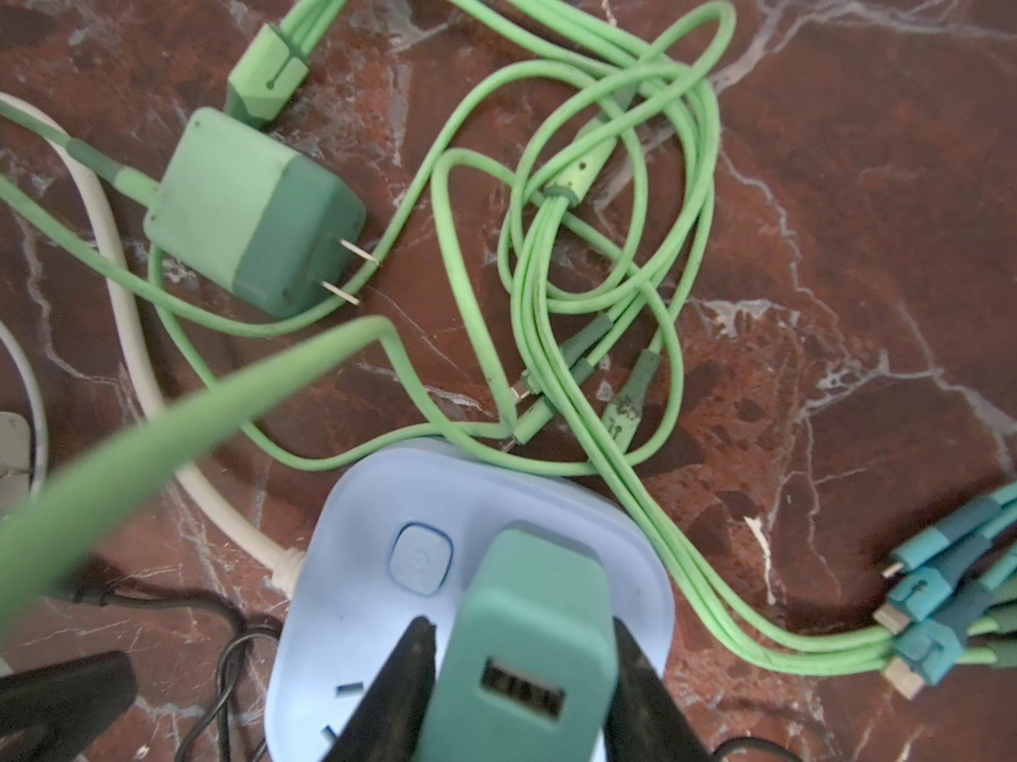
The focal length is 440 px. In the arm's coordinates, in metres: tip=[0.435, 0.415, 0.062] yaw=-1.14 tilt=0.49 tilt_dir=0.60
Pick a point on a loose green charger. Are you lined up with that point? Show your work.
Loose green charger: at (257, 214)
Where the gripper would land: (505, 636)
Gap right in the picture ≈ -0.070 m
Gap up in the picture ≈ 0.096 m
Picture right, in the arm's axes = (cos(yaw), sin(yaw)) = (cos(-1.14), sin(-1.14)) = (0.418, -0.909)
Picture up, in the arm's axes = (-sin(yaw), cos(yaw)) = (0.909, 0.418)
Move = gap right × picture right + gap up × picture up = -0.070 × (0.418, -0.909) + 0.096 × (0.909, 0.418) = (0.058, 0.104) m
Target = tip + move = (0.435, 0.415) + (0.058, 0.104) = (0.493, 0.519) m
Distance to move = √(0.058² + 0.104²) = 0.119 m
Lined up (within 0.02 m)? 0.119 ≥ 0.02, so no
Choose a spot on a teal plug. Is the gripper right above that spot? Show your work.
Teal plug: at (530, 660)
Where the gripper would land: (505, 636)
Gap right in the picture ≈ 0.007 m
Gap up in the picture ≈ 0.010 m, after correcting for the viewing angle (in raw pixels, the point is below the landing spot)
Picture right, in the arm's axes = (cos(yaw), sin(yaw)) = (cos(-1.14), sin(-1.14)) = (0.418, -0.909)
Picture up, in the arm's axes = (-sin(yaw), cos(yaw)) = (0.909, 0.418)
Move = gap right × picture right + gap up × picture up = 0.007 × (0.418, -0.909) + 0.010 × (0.909, 0.418) = (0.012, -0.002) m
Target = tip + move = (0.435, 0.415) + (0.012, -0.002) = (0.447, 0.413) m
Distance to move = √(0.012² + (-0.002)²) = 0.012 m
Lined up (within 0.02 m)? 0.012 < 0.02, so yes
